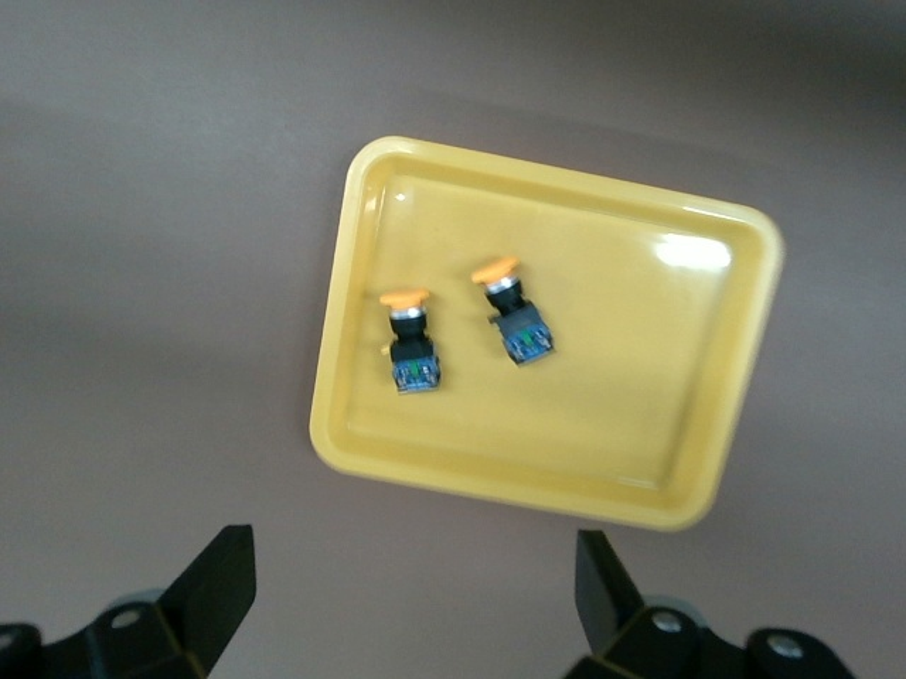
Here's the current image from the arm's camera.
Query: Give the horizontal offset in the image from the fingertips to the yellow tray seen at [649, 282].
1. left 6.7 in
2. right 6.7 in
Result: 2
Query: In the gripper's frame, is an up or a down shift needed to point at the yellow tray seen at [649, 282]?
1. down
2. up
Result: 2
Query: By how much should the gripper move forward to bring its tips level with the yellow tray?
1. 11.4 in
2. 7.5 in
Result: 1
